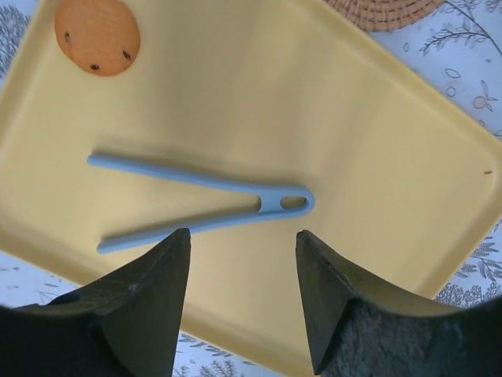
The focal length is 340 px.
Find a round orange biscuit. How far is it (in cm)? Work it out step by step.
Position in the image: (95, 23)
Edges: (56, 38), (139, 38)
Span in the image = 139 − 56 = 83 px
Actual span ≈ 4.4 cm
Depth = focal length × actual span ÷ span in the image = 340 × 4.4 ÷ 83 = 18.0 cm
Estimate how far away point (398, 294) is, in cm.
7.8
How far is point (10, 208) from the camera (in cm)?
21.0
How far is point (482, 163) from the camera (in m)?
0.232
